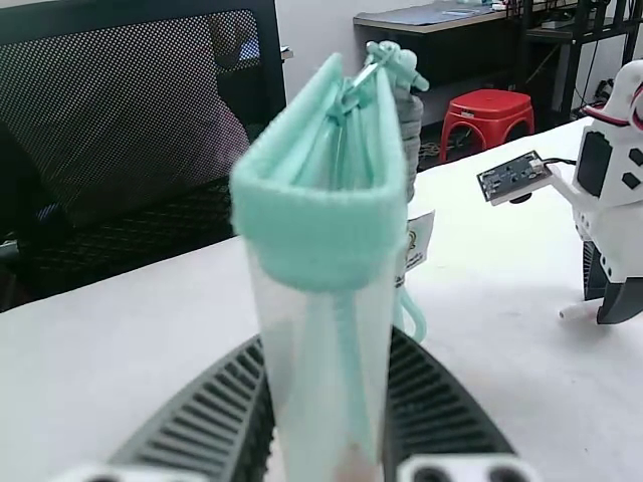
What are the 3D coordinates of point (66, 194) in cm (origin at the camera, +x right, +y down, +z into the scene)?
(-35.0, -6.5, 62.6)

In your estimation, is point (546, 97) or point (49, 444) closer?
point (49, 444)

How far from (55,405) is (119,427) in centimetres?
6.2

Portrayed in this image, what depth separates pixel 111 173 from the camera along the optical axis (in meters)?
0.635

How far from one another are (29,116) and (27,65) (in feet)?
0.217

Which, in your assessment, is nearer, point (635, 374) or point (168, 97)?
point (635, 374)

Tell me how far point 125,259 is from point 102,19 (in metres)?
0.334

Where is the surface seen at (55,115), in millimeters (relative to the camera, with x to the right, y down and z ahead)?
(-328, -155, 562)

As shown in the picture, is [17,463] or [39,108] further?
[39,108]

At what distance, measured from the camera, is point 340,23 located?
2.063m

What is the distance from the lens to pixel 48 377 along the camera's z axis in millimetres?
345

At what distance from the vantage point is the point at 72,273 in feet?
2.201

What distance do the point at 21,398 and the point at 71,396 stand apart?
42 millimetres

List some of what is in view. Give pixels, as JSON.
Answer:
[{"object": "single mint-green pouch", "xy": [322, 220]}]

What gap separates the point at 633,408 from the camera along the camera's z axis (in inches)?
9.99

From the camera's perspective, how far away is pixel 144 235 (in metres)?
0.678

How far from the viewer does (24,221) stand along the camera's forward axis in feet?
2.054

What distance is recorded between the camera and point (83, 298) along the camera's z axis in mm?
430
